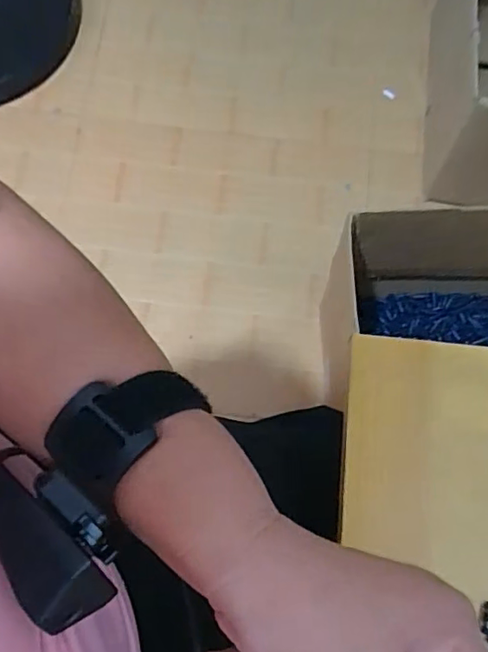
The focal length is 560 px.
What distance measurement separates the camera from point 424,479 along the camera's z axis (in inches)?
11.95

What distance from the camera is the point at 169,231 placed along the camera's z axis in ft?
3.16

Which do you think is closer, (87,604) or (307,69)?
(87,604)

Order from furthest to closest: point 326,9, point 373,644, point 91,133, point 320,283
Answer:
point 326,9 > point 91,133 > point 320,283 > point 373,644

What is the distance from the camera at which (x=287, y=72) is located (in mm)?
1148

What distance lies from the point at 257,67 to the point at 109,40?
0.894 feet

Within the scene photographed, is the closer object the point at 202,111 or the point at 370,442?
the point at 370,442

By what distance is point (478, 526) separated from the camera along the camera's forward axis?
29.2 centimetres

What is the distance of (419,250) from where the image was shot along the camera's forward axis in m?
0.73

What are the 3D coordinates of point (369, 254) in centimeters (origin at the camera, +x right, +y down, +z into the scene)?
(16.1, -8.5, 74.0)

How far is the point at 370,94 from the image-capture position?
1.09 m

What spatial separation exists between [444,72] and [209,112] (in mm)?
407

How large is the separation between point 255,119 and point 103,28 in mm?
331

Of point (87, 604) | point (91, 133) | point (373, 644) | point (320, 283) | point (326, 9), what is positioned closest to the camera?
point (373, 644)

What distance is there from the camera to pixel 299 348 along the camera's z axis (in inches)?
34.77

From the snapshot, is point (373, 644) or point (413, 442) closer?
point (373, 644)

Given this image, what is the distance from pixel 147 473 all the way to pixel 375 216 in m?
0.54

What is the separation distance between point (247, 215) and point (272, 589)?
848mm

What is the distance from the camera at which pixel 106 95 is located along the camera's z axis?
40.95 inches

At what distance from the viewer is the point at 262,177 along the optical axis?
101.6 cm

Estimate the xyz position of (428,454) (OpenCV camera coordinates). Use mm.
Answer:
(105, 73, 307)

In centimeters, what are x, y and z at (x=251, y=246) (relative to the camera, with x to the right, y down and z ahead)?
(1.4, -12.1, 94.8)

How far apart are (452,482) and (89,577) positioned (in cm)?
20.2
